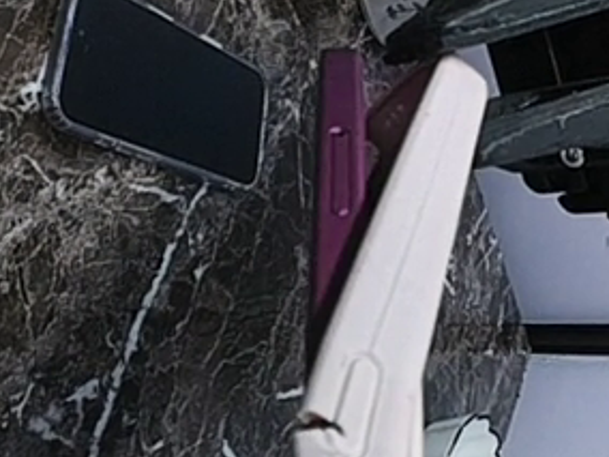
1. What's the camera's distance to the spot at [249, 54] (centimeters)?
~43.3 cm
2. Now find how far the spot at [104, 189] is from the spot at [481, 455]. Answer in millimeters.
~454 mm
